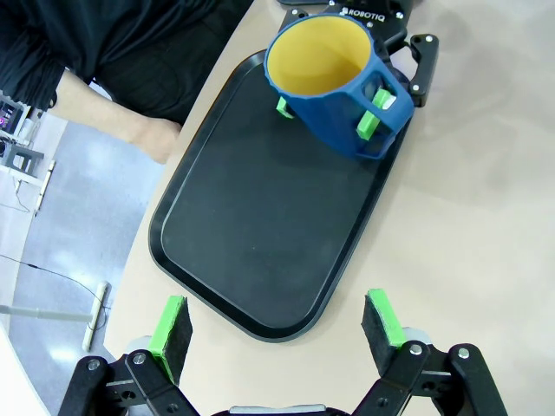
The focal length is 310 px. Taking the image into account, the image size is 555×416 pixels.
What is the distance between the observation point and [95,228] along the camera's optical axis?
6.150ft

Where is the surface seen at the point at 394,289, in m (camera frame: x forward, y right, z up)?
(0.282, 0.114, -0.072)

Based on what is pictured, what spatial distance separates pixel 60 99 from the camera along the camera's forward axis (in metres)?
0.402

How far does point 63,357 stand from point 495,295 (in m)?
2.530

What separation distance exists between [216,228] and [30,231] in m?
3.053

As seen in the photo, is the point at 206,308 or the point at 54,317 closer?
the point at 206,308

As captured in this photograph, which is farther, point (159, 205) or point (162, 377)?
point (159, 205)

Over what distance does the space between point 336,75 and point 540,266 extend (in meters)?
0.266

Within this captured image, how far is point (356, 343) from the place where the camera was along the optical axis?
281mm

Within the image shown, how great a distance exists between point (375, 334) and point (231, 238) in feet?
0.869

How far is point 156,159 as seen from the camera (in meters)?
0.576

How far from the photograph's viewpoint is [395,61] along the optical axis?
345 mm

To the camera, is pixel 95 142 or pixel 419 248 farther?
pixel 95 142

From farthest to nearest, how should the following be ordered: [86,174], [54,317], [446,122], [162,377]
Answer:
[86,174] > [54,317] > [446,122] > [162,377]

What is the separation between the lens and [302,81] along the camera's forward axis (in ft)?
0.799

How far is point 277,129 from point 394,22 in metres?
0.200

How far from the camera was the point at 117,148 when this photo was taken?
6.525 ft

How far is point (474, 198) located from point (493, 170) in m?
0.040

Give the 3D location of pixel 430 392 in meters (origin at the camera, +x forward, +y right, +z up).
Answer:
(0.087, 0.053, -0.062)

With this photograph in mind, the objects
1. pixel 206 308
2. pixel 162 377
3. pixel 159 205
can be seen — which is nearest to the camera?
pixel 162 377

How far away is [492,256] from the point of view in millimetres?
249

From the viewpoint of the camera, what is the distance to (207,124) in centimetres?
42.8

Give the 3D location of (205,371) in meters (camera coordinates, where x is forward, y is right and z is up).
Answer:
(0.335, -0.083, -0.187)
